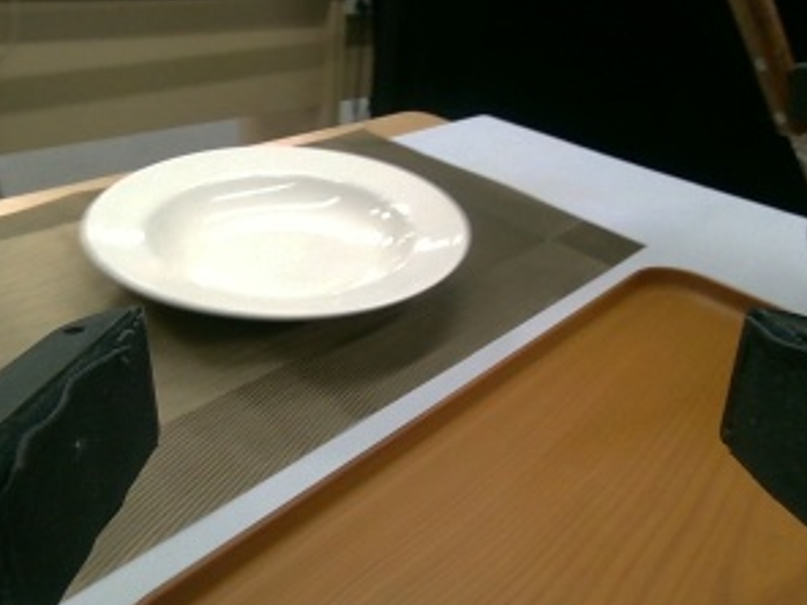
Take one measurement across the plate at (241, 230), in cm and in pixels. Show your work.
Physical span: about 20.8 cm
Edge pixels: (83, 231), (467, 231)
Span in the image = 467 - 83 = 384 px
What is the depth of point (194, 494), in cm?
22.2
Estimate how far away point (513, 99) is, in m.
1.322
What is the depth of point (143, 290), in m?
0.265
